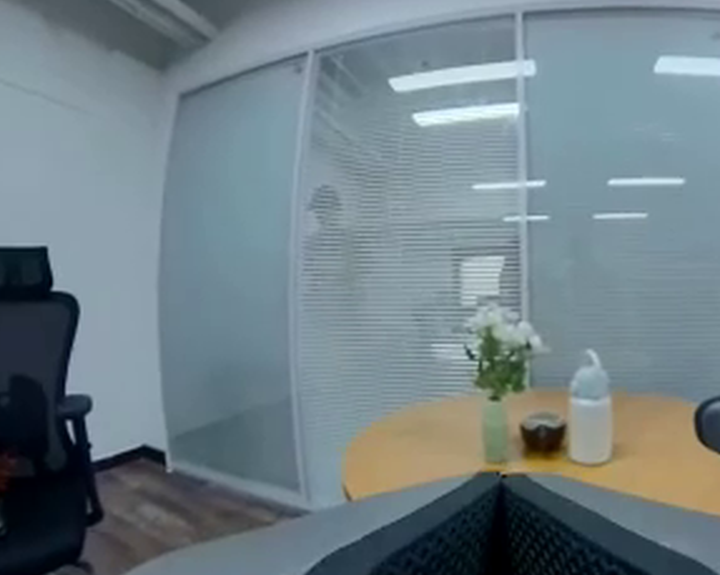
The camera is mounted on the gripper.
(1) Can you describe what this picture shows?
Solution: It shows an office-like room with a round wooden table holding white flowers in a pale green vase, a dark bowl and a white bottle, in front of a glass partition with a black mesh office chair off to the left.
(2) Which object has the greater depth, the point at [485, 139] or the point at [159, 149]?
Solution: the point at [159, 149]
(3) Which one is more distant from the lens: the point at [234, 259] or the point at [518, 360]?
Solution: the point at [234, 259]
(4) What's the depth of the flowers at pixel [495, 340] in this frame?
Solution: ~0.68 meters
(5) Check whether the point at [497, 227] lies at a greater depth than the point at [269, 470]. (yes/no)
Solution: no
